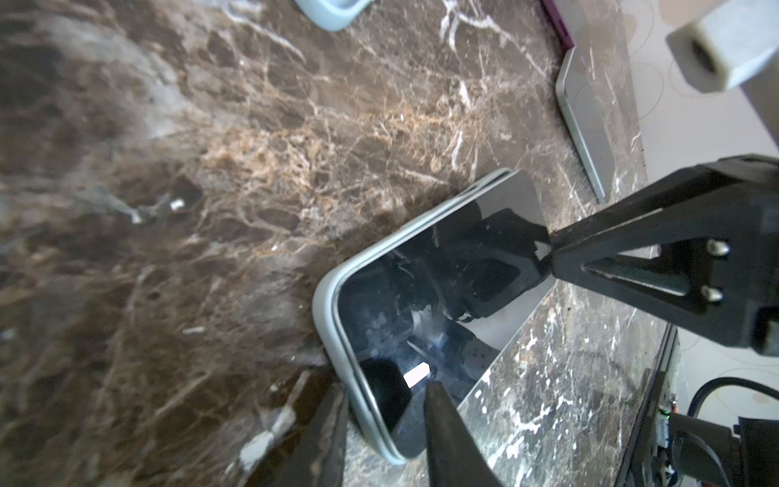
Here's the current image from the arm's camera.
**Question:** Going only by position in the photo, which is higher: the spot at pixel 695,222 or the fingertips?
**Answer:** In the photo, the spot at pixel 695,222 appears higher than the fingertips.

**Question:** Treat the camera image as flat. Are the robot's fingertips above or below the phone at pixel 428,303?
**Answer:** In the camera image, the robot's fingertips are below the phone at pixel 428,303.

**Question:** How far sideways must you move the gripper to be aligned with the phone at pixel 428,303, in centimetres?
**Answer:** 1.8 cm to the right, roughly.

